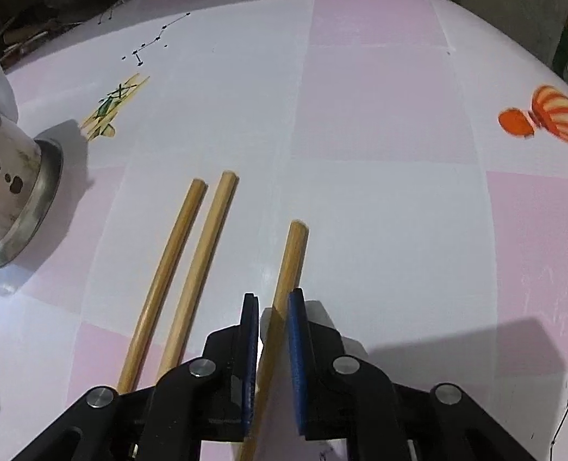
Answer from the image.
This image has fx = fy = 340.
Prompt: Between the surface at (420, 152) and the surface at (66, 175), which is nearer the lens?
Response: the surface at (420, 152)

Prompt: Between the surface at (258, 259) and the surface at (267, 146), which is nearer the lens?
Response: the surface at (258, 259)

Prompt: Between the surface at (405, 239) and the surface at (254, 13), which is nearer the lens?
Response: the surface at (405, 239)

Prompt: Need depth of the surface at (23, 119) from the camera. Measure in millimetres.
Response: approx. 266 millimetres

